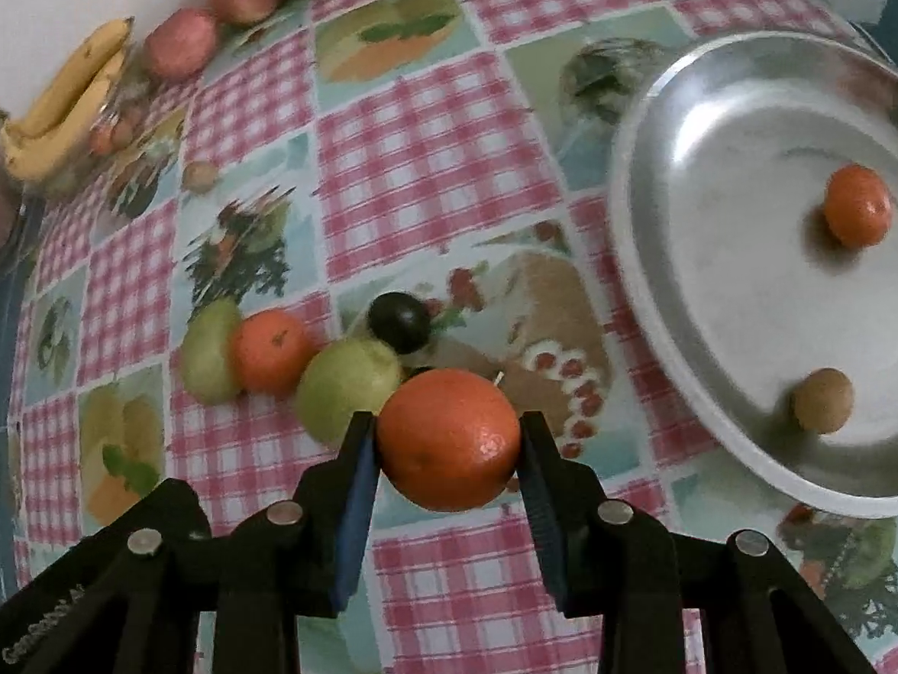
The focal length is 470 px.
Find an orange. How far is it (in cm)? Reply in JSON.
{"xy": [447, 429], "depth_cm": 10.4}
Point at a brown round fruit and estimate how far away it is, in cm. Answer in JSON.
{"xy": [825, 395], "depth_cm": 12.9}
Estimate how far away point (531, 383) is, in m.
0.189
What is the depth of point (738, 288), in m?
0.172
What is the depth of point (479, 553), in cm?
17.1
